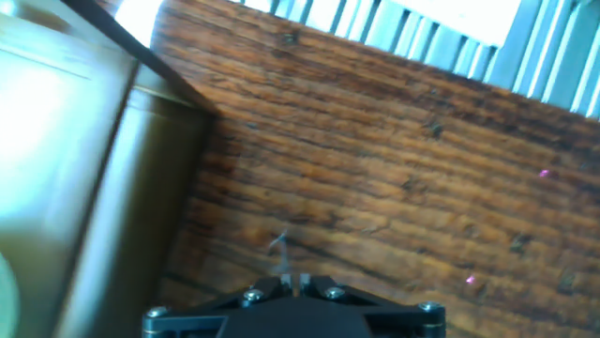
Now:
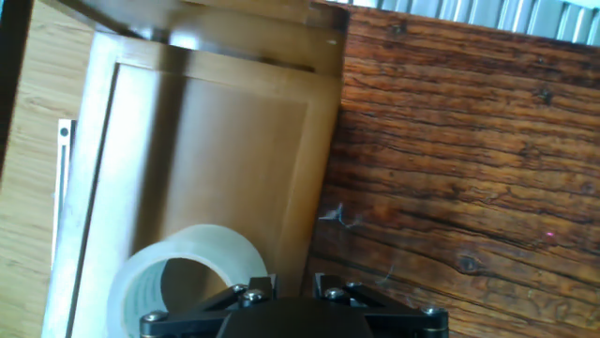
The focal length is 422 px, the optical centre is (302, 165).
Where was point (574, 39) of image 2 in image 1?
[469, 74]
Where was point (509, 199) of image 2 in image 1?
[388, 234]
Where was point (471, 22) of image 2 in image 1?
[366, 42]
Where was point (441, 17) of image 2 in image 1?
[336, 33]
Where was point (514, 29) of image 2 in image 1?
[410, 56]
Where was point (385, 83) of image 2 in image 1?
[271, 93]
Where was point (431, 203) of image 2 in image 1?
[306, 229]
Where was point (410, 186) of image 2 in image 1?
[285, 209]
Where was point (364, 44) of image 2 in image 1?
[251, 49]
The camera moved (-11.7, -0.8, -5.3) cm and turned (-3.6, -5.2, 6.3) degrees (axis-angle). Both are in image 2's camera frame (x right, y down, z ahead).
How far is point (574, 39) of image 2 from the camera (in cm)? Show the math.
Same point in image 1: (469, 74)
Lens distortion: small
With the camera's turn undone = (469, 74) rotated by (3.6, 5.2, -6.3) degrees = (505, 20)
Disparity in x = 505 − 574 = -69 px
Pixels from centre = 505 − 302 = 203 px
Depth = (focal length × move right − pixels from centre × move ahead) / disparity = (422 × (-11.7) − 203 × (-5.3)) / (-69) = (-4937.4 − (-1075.9)) / (-69) = -3861.5 / (-69) = 56.0 cm
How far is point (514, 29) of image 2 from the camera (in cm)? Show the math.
Same point in image 1: (410, 56)
Lens distortion: small
With the camera's turn undone = (410, 56) rotated by (3.6, 5.2, -6.3) degrees = (440, 10)
Disparity in x = 440 − 514 = -74 px
Pixels from centre = 440 − 302 = 138 px
Depth = (focal length × move right − pixels from centre × move ahead) / disparity = (422 × (-11.7) − 138 × (-5.3)) / (-74) = (-4937.4 − (-731.4)) / (-74) = -4206 / (-74) = 56.8 cm
